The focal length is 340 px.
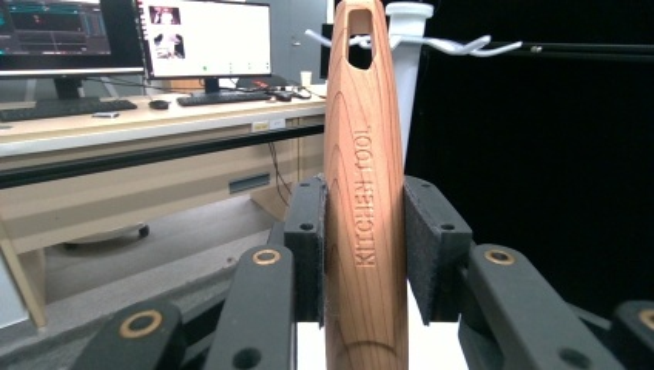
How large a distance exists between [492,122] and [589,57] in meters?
0.302

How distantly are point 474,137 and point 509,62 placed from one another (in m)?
0.263

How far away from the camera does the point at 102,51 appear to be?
1487mm

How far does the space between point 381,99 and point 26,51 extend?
182.8 cm

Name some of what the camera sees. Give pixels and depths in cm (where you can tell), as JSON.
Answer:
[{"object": "wooden handle", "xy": [364, 201], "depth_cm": 9.2}, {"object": "small pale tag", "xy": [270, 124]}]

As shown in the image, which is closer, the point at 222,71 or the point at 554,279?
the point at 554,279

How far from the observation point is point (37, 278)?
142.5 cm

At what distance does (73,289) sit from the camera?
4.979 ft

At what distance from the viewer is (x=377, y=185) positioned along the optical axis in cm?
9.2

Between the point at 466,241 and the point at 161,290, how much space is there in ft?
5.621

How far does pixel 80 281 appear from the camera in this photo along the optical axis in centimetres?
156.8

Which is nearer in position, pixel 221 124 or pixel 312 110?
pixel 221 124

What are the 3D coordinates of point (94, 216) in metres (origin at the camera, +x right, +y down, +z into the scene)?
(-0.922, 0.124, 1.319)

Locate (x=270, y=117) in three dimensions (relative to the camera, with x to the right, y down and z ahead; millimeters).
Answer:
(-266, -318, 1578)

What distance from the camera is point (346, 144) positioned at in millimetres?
95

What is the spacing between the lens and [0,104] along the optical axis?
142.8cm

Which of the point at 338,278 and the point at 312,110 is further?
the point at 312,110

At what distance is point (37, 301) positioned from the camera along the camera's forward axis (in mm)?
1310
